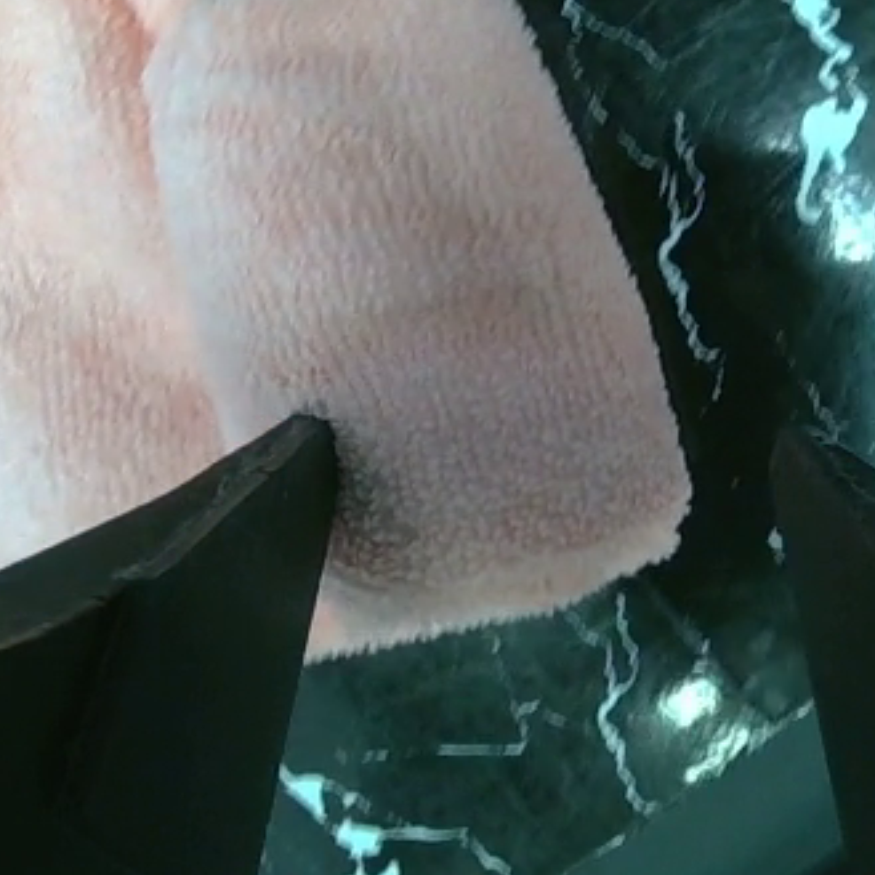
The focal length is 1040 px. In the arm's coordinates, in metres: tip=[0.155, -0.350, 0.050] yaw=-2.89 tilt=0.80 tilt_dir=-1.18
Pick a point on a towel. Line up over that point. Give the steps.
Towel: at (75, 208)
Going straight down, the gripper lands at: (560, 450)
Offset right in the picture: about -0.089 m
Offset up in the picture: about 0.035 m
Picture right, in the arm's axes = (cos(yaw), sin(yaw)) = (cos(-2.89), sin(-2.89)) = (-0.969, -0.249)
Picture up, in the arm's axes = (-sin(yaw), cos(yaw)) = (0.249, -0.969)
Move = offset right * picture right + offset up * picture up = -0.089 * (-0.969, -0.249) + 0.035 * (0.249, -0.969) = (0.095, -0.012) m
Goal = tip + move = (0.155, -0.350) + (0.095, -0.012) = (0.250, -0.362) m
Length of the move = sqrt(0.095^2 + (-0.012)^2) = 0.096 m
Lined up before the move (within 0.02 m)? 0.096 >= 0.02, so no
